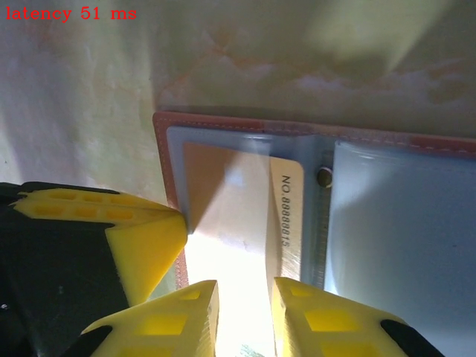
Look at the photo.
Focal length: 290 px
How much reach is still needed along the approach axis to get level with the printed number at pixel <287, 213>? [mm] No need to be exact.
14 mm
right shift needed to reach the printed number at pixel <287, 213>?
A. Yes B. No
A
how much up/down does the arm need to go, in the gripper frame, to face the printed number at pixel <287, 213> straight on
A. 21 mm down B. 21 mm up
B
